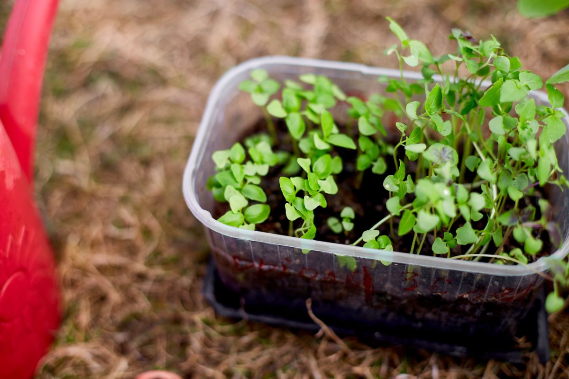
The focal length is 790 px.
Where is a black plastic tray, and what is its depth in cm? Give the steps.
Pixel: (381, 330)
Edge pixels: (205, 299), (546, 347)
Size in the image = sqrt((546 - 205)^2 + (347 - 299)^2) = 344 px
Real size: about 16.5 cm
Distance = focal length * real size / size in the image = 790 * 16.5 / 344 = 37.9 cm
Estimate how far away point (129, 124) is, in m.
0.474
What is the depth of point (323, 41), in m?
0.496
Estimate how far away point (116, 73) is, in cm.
49.3
